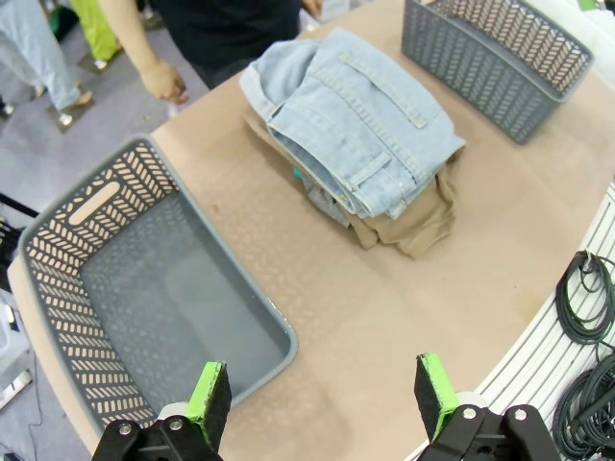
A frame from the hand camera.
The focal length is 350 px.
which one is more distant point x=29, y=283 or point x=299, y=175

point x=299, y=175

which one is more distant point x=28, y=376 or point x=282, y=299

point x=28, y=376

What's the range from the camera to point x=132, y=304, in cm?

42.0 cm

